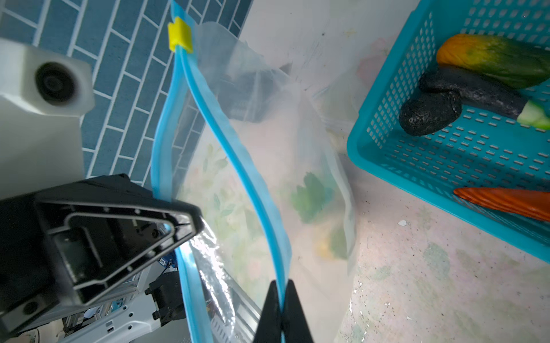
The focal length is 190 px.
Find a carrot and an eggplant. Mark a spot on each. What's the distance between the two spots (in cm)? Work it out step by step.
Carrot: pixel (507, 203), depth ~ 24.6 cm
Eggplant: pixel (484, 93), depth ~ 26.2 cm
Gap in the image plane ~ 13.8 cm
Depth gap = 26.2 - 24.6 = 1.6 cm
Total distance = sqrt(gap in the image plane**2 + depth gap**2) = sqrt(13.8**2 + 1.6**2) = 13.9 cm
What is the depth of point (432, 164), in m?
0.31
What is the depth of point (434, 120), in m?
0.28
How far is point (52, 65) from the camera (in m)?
0.10
